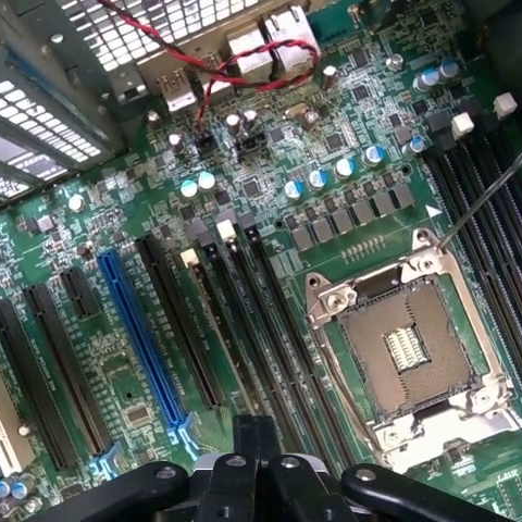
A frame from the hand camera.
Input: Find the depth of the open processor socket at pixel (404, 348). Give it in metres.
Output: 0.209 metres.
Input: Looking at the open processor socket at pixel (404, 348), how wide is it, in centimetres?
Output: 7.7 centimetres.
